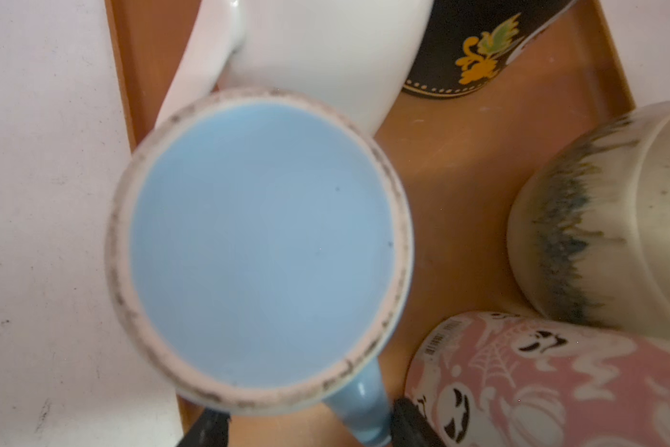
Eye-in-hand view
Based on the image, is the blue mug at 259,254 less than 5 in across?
Yes.
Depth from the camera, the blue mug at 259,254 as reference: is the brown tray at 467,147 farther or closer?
Farther.
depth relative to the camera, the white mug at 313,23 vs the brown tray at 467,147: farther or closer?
Closer.
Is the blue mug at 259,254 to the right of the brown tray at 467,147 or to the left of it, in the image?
Left.
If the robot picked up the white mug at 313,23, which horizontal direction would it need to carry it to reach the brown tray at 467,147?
Right.
